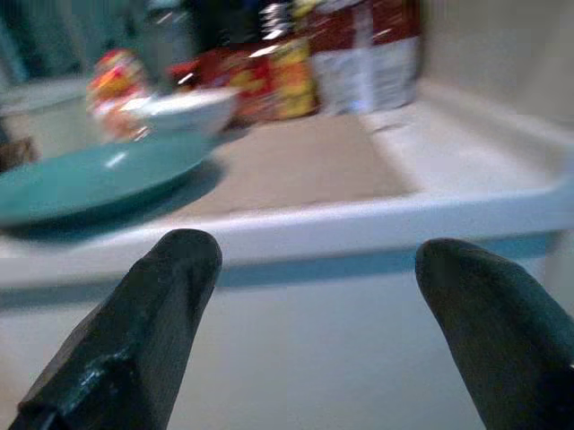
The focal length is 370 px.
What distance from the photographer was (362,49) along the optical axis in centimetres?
52.0

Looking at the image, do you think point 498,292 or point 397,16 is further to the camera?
point 397,16

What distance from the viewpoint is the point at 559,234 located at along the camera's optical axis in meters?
0.285

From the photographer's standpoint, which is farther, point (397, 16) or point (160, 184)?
point (397, 16)

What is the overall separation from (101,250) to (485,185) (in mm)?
311

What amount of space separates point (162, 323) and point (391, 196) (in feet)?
0.800

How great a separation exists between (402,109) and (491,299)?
1.577ft

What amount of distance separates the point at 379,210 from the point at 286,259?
0.282 feet

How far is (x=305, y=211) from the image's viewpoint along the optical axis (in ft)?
0.929

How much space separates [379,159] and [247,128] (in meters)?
0.218

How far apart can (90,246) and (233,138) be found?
240 millimetres

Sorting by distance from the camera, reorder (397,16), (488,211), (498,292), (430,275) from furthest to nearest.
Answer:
(397,16) > (488,211) > (430,275) > (498,292)

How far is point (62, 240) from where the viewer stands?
305 millimetres

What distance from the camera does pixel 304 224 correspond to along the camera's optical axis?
28.2 centimetres

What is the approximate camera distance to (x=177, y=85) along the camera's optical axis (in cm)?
61.3

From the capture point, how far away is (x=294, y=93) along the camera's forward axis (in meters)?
0.562

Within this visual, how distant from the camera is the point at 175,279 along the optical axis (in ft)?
0.240

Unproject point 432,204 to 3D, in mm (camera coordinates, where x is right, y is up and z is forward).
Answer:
(105, 8, 268)

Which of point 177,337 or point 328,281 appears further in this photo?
point 328,281

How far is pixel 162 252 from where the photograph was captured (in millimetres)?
82

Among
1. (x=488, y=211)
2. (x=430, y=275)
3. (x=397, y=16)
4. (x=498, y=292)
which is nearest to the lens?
(x=498, y=292)

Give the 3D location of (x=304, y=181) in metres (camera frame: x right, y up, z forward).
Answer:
(0.013, 0.031, 0.332)

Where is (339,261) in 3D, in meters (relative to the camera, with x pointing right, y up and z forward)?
(0.042, -0.039, 0.309)
